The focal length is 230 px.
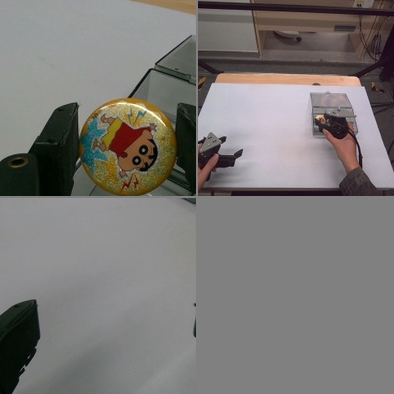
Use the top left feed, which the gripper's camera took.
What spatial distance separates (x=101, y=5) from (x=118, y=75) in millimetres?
158

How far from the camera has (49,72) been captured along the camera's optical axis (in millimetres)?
256

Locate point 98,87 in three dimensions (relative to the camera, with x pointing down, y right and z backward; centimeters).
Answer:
(-1.1, 0.1, -23.3)

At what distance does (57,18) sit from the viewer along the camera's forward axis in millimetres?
336

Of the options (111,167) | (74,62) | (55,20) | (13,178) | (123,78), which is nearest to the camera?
(13,178)

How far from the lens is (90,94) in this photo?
22.7 centimetres

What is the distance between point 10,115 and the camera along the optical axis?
0.22 meters

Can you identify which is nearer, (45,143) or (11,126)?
(45,143)

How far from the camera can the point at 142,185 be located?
0.08m

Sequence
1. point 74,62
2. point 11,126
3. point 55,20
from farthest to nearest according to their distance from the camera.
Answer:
point 55,20, point 74,62, point 11,126

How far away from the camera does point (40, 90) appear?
237 mm

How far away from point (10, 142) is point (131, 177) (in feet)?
0.47

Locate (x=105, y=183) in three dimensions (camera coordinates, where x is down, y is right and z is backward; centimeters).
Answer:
(3.0, 0.3, -8.2)

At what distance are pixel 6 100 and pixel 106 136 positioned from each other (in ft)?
0.56

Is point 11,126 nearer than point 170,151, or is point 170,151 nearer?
point 170,151

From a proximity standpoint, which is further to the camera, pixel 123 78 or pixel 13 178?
pixel 123 78

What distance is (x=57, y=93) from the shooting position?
231 millimetres

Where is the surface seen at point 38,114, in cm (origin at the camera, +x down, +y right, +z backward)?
(1.5, -5.5, -21.5)

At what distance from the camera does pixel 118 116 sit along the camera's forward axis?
90 millimetres

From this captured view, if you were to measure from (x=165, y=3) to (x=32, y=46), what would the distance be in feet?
0.73

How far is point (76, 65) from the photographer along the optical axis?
25.9 cm

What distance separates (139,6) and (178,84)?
20.6 centimetres

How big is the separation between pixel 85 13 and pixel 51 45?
8.5 centimetres
